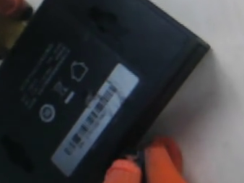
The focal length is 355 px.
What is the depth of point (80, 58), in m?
0.12
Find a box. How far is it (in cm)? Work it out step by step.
Position in the image: (74, 99)
Opposite edges: (8, 54), (136, 146)
Span in pixels = √((136 - 8)² + (146 - 54)²) = 158 px
True span ≈ 5.5 cm
Depth = focal length · true span / span in pixels = 355 · 5.5 / 158 = 12.4 cm
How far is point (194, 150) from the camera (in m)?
0.13
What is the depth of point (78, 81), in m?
0.12
